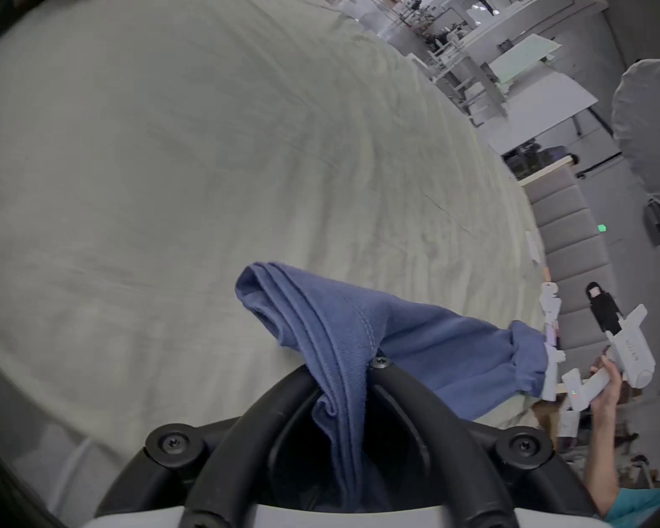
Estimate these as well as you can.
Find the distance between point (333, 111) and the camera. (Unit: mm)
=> 289mm, roughly.
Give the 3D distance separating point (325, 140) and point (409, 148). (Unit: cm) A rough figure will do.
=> Close to 19cm.
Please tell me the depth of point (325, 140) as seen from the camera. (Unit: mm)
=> 264mm or so.
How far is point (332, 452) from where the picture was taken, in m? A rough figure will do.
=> Estimated at 0.08m.
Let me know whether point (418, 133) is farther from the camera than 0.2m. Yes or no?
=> Yes.
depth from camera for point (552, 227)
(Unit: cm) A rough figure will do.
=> Roughly 86cm.
